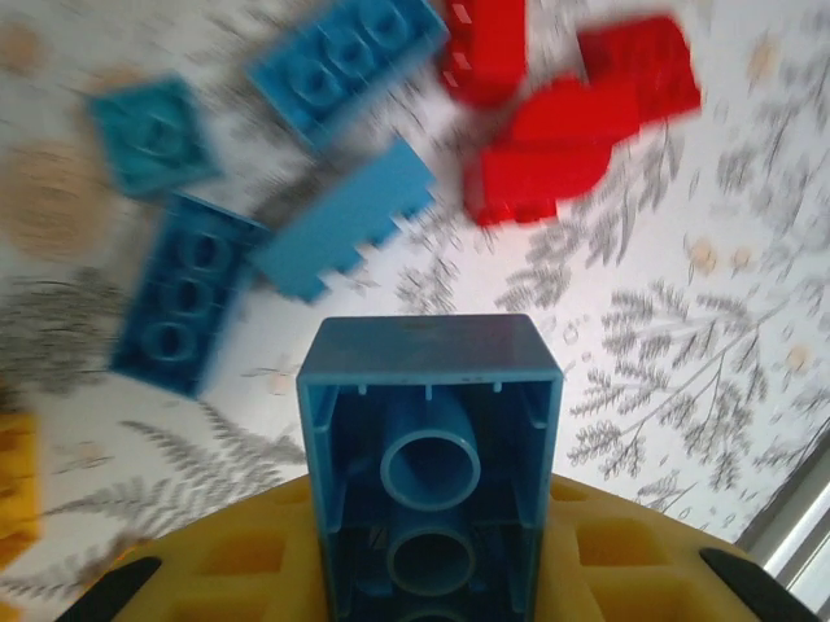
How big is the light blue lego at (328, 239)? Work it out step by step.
Real size ≈ 6.3 cm
Endpoints: (274, 283), (424, 163)
Size in the image = √((424 − 274)² + (283 − 163)²) = 192 px
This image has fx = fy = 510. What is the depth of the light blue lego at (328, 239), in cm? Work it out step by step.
Distance from the camera = focal length × real size ÷ size in the image = 510 × 6.3 ÷ 192 = 16.7 cm
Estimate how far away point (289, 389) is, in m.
0.196
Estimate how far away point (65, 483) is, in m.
0.185
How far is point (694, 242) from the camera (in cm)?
21.8
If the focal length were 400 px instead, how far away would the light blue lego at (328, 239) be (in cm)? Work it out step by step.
Distance from the camera = focal length × real size ÷ size in the image = 400 × 6.3 ÷ 192 = 13.1 cm
